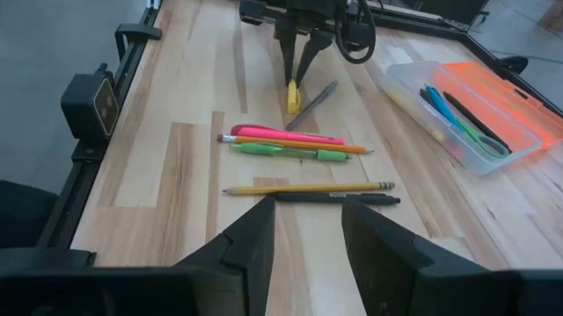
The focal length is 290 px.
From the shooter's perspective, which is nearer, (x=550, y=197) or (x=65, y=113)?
(x=65, y=113)

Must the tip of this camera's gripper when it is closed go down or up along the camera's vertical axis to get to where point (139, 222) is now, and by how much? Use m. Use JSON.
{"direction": "down", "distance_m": 0.033}

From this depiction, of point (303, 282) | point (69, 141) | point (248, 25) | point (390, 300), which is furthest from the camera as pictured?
point (69, 141)

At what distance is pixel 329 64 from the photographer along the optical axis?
0.496 m

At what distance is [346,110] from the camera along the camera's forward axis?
0.412 meters

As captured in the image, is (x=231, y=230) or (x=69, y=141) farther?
(x=69, y=141)

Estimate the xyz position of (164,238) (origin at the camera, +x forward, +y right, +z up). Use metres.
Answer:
(0.230, -0.096, -0.063)

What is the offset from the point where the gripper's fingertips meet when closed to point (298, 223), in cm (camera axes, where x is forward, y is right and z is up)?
(15.8, 0.4, -4.0)

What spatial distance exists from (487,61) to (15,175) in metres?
1.638

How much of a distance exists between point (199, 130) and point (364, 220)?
0.881ft

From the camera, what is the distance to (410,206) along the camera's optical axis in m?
0.313

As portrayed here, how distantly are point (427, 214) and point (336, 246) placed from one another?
121 millimetres

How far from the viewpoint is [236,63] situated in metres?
0.430

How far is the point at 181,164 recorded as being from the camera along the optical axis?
0.928ft

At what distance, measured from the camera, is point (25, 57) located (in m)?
1.609

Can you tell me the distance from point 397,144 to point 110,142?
34.0 cm

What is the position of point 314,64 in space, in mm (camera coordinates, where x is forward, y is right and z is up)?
(484, 53, 162)

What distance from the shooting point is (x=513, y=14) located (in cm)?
434.5

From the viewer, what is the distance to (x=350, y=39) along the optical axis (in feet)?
1.265

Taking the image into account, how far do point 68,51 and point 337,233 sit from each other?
2138 millimetres

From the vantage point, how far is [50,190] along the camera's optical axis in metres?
1.117

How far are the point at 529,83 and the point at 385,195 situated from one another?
0.530 m

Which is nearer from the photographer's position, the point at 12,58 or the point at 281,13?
the point at 281,13

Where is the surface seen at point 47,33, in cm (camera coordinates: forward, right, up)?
(180.7, -150.1, 80.6)

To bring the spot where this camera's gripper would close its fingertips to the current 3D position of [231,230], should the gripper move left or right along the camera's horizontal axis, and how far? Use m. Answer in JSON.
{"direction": "left", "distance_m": 0.024}

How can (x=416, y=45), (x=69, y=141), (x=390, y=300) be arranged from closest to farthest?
(x=390, y=300), (x=416, y=45), (x=69, y=141)

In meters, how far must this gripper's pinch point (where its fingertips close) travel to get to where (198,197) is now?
0.177
